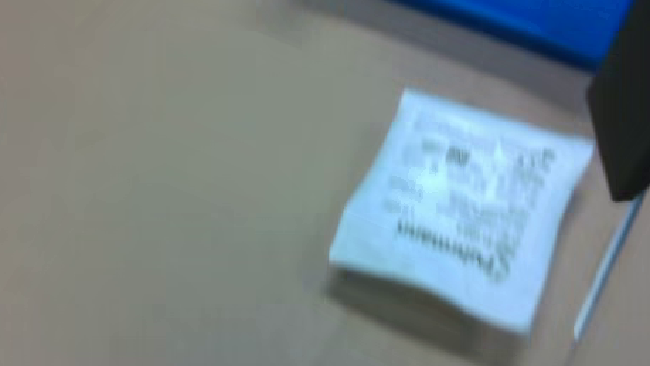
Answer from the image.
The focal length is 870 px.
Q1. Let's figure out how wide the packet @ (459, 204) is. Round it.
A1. 7 cm

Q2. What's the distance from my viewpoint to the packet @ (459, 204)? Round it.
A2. 32 cm

